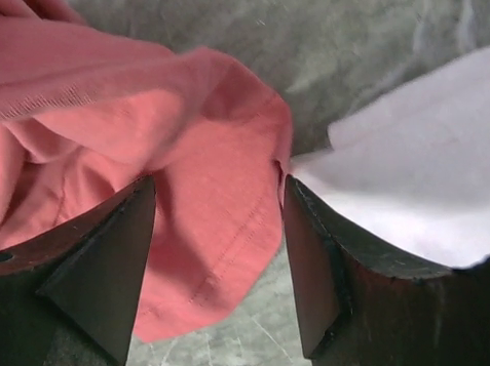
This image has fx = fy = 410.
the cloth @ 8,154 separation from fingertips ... 9.6 cm
